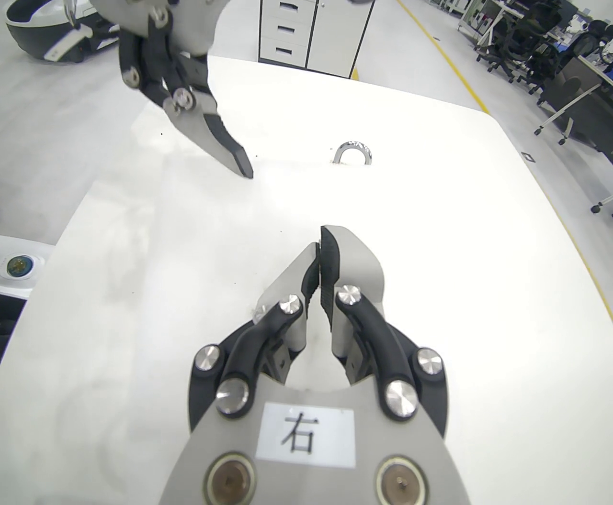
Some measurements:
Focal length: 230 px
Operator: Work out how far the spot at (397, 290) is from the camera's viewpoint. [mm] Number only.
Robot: 209
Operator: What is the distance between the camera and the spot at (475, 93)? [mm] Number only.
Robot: 2341
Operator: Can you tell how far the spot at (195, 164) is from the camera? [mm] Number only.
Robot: 252
